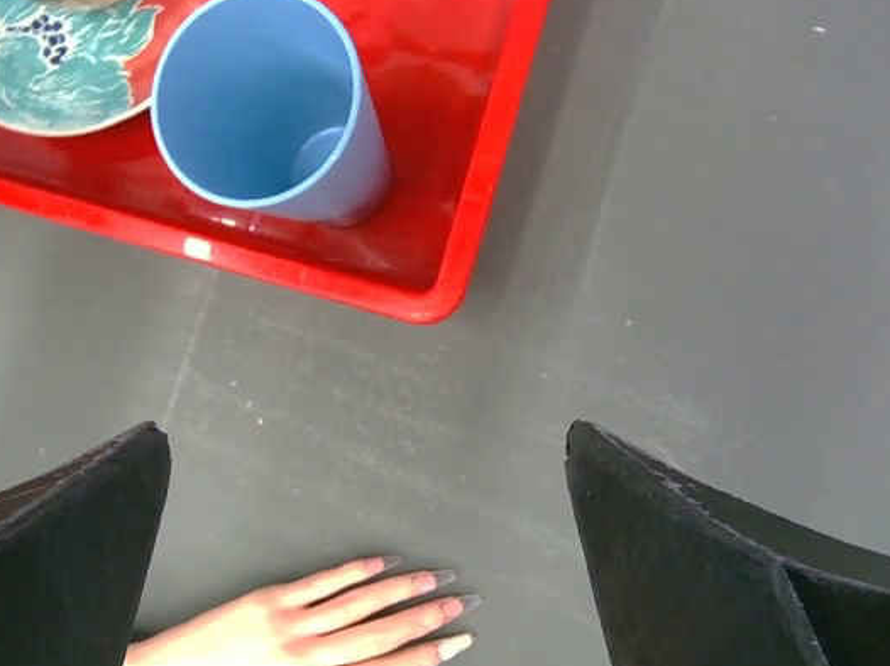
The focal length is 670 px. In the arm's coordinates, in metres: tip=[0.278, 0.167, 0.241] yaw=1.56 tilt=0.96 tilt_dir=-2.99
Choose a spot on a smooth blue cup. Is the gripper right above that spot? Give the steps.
Smooth blue cup: pixel (266, 124)
Where the gripper would land: (458, 408)
Error right in the image ~ -0.093 m
Error up in the image ~ 0.145 m
Image right, in the arm's axes = (cos(yaw), sin(yaw)) = (cos(1.56), sin(1.56)) = (0.011, 1.000)
Image up, in the arm's axes = (-sin(yaw), cos(yaw)) = (-1.000, 0.011)
Move = error right * image right + error up * image up = -0.093 * (0.011, 1.000) + 0.145 * (-1.000, 0.011) = (-0.146, -0.091) m
Target = tip + move = (0.278, 0.167) + (-0.146, -0.091) = (0.132, 0.076) m
Distance to move = sqrt((-0.146)**2 + (-0.091)**2) = 0.172 m
Lined up (within 0.02 m)? 0.172 >= 0.02, so no
